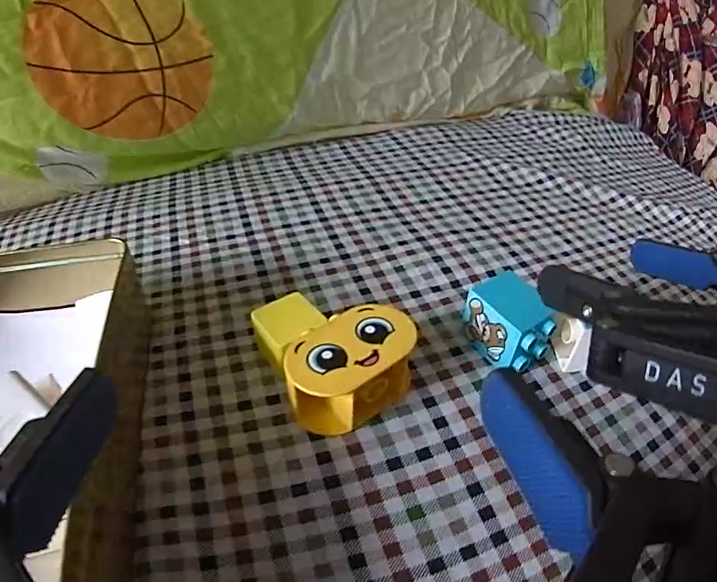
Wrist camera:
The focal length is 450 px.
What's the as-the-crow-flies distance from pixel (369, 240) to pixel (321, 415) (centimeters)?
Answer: About 15.0 cm apart.
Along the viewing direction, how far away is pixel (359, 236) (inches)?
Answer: Somewhere near 12.2 in.
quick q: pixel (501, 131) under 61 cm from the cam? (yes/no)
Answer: yes
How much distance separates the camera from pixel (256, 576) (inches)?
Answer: Close to 5.4 in.
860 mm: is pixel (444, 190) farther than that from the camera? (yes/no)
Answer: no
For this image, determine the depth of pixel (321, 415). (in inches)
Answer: Around 7.2 in.
